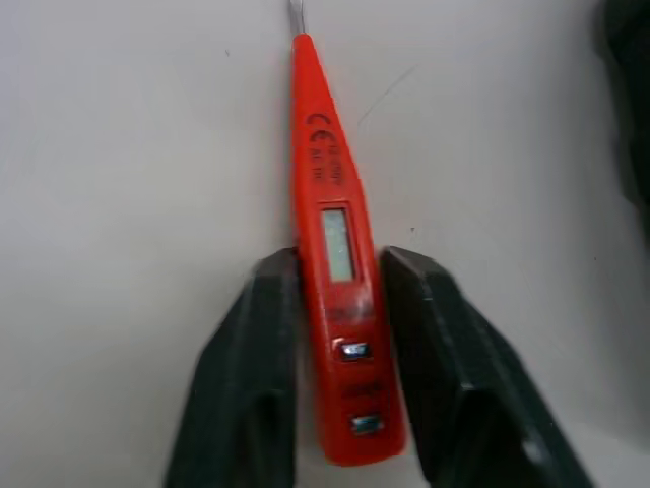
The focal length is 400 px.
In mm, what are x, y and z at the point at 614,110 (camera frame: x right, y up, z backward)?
(80, 36, -109)

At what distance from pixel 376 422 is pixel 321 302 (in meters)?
0.027

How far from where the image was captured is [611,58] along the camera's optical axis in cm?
11.2

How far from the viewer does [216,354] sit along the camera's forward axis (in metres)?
0.064

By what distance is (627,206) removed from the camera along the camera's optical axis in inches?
4.09

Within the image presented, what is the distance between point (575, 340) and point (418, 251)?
1.76 inches

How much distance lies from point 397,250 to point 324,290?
0.76 inches

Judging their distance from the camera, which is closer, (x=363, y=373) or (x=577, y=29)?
(x=363, y=373)

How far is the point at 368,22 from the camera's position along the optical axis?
0.110m

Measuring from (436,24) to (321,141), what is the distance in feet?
0.169

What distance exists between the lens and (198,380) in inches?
2.41

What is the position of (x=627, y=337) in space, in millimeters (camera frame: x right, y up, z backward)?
(75, -23, -98)

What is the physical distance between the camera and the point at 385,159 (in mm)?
102

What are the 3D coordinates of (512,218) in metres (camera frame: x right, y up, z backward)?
(0.048, 0.006, -0.103)

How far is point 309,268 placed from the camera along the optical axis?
0.088 m

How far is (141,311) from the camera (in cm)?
9.8

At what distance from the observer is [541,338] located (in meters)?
0.097

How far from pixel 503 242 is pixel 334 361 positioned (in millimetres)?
53

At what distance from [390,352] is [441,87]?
0.233ft
